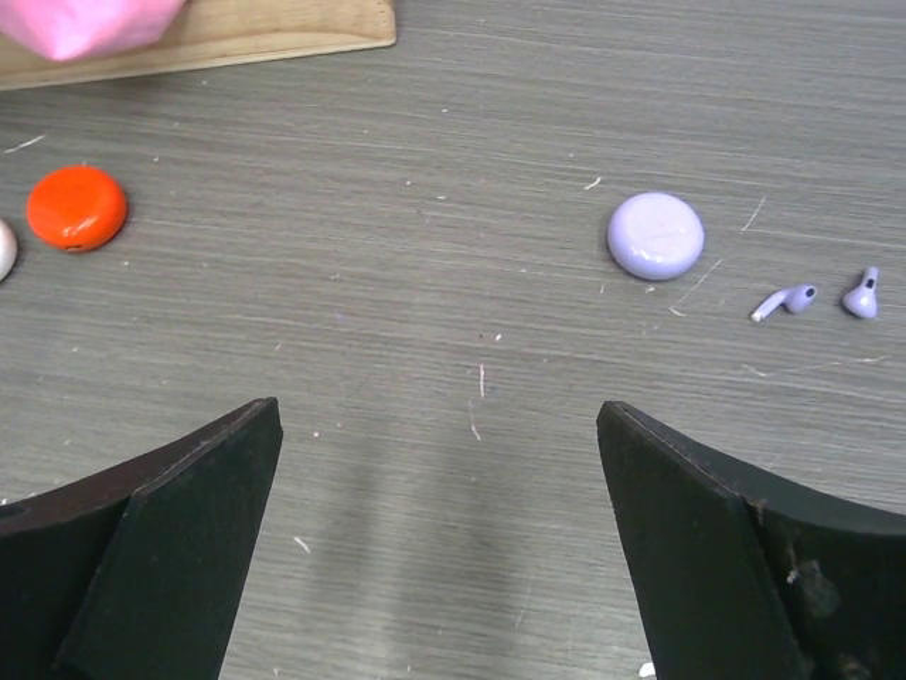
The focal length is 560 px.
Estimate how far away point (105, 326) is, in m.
0.290
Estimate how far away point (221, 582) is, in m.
0.112
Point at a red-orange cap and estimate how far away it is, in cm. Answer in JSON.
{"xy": [77, 208], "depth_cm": 29.3}
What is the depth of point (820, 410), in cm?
27.2
